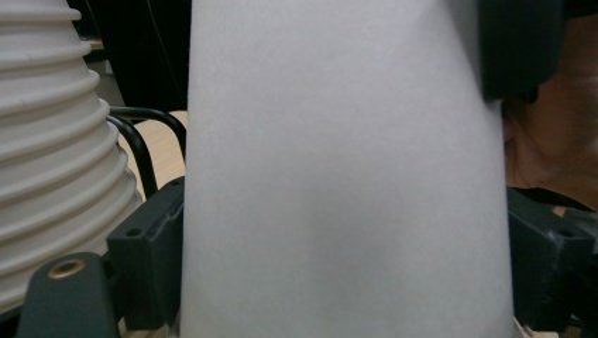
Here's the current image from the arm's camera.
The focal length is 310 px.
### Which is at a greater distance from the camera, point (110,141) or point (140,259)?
point (110,141)

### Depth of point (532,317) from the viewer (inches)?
2.6in

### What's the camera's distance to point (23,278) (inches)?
4.2in

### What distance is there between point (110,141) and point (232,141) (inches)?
3.8in

